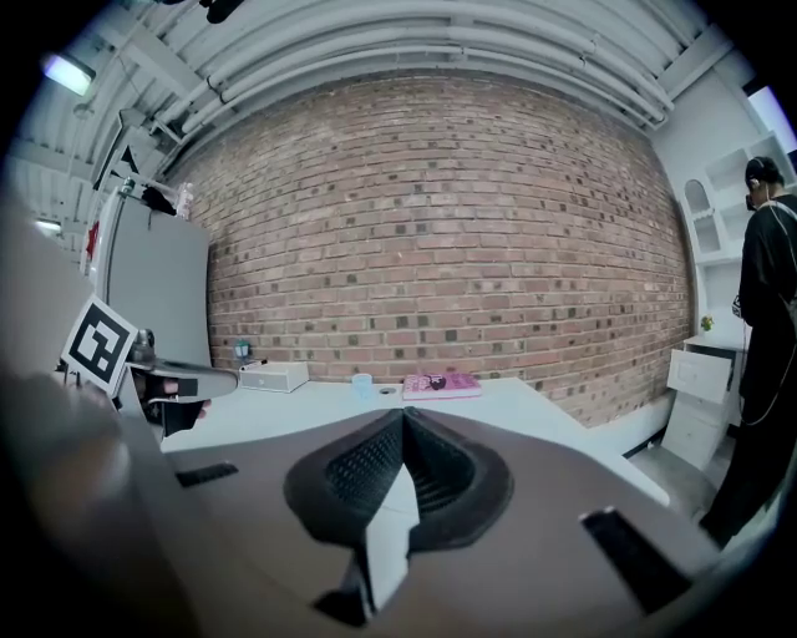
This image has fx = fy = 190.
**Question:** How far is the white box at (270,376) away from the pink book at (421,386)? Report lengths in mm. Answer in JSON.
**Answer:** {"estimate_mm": 536}

